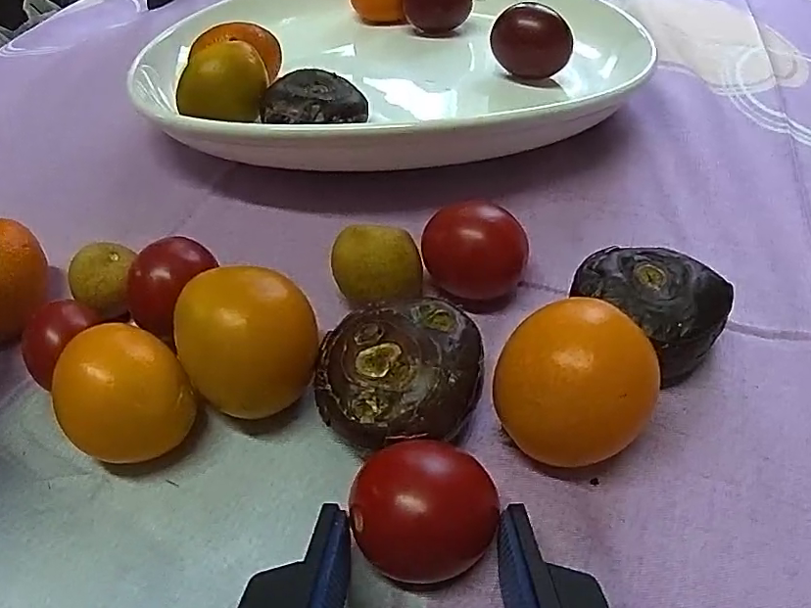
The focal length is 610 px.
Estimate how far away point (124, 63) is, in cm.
33.1
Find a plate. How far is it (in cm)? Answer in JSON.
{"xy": [410, 150], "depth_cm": 18.6}
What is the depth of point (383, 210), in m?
0.208
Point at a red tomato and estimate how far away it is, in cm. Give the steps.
Position in the image: (423, 507)
Endpoints: (353, 526), (498, 495)
Span in pixels = √((498 − 353)² + (526 − 495)²) = 148 px
Real span ≈ 2.9 cm
Depth = focal length × real span ÷ span in pixels = 610 × 2.9 ÷ 148 = 12.0 cm
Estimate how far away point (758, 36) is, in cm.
31.2
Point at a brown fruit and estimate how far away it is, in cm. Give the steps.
Position in the image: (400, 370)
Endpoints: (314, 381), (483, 366)
Span in pixels = √((483 − 314)² + (381 − 366)²) = 170 px
Real span ≈ 4.0 cm
Depth = focal length × real span ÷ span in pixels = 610 × 4.0 ÷ 170 = 14.4 cm
